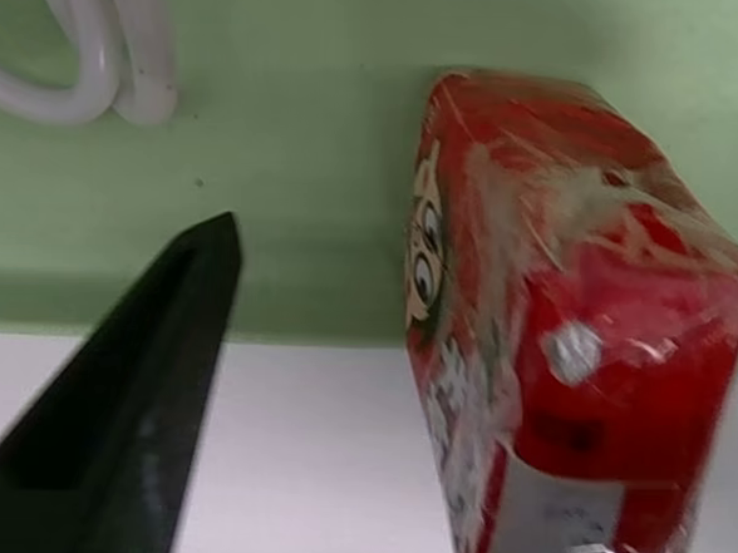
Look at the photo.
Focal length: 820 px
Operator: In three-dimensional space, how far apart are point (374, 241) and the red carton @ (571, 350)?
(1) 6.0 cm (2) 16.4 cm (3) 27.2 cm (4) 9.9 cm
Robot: 4
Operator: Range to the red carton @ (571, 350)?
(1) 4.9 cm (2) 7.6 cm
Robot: 2
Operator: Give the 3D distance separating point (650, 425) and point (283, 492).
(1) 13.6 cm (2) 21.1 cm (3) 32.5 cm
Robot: 1
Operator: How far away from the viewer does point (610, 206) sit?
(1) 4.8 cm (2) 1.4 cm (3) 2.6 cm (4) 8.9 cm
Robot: 4
